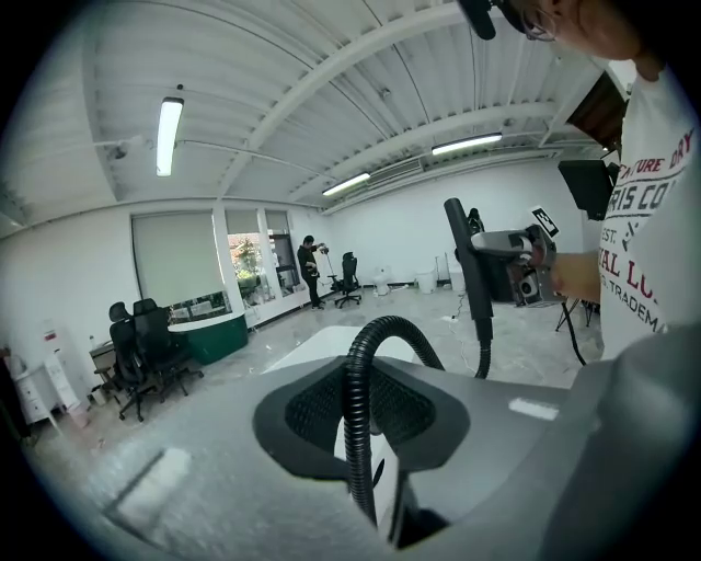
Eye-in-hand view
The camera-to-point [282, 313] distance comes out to 3.57 meters.
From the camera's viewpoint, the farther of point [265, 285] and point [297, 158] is point [265, 285].
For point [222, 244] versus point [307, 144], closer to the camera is point [307, 144].
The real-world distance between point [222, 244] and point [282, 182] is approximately 1.72 meters.
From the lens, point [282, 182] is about 2.99 meters away.
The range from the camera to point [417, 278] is 3.32 meters.
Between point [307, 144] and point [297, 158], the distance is 0.39 meters.
